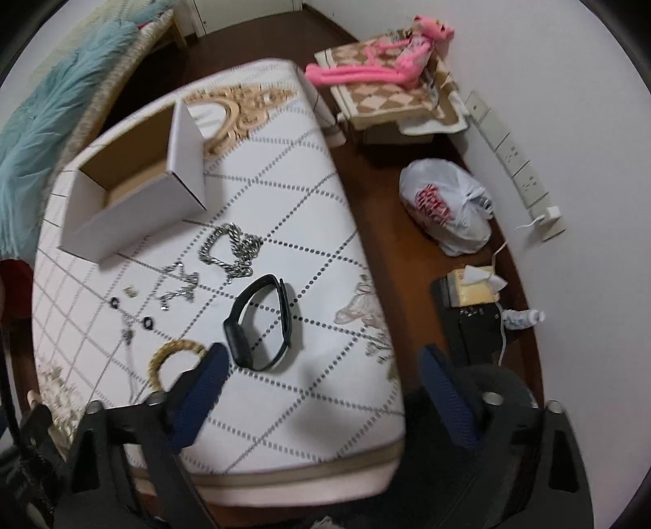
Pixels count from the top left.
the pink plush toy located at 379,69 z distance from camera	22 inches
the tissue box located at 477,288-point 163,101 closer to camera	Point 163,101
spatial distance point 347,98 to the tissue box located at 477,288	24 inches
